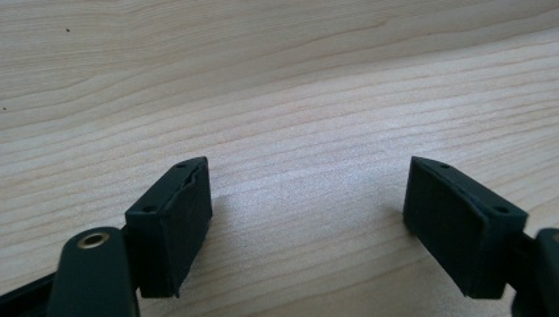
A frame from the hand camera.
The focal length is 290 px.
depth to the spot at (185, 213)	7 cm
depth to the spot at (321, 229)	10 cm
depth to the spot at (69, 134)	12 cm
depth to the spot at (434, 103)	13 cm
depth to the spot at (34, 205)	11 cm
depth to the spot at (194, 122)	13 cm
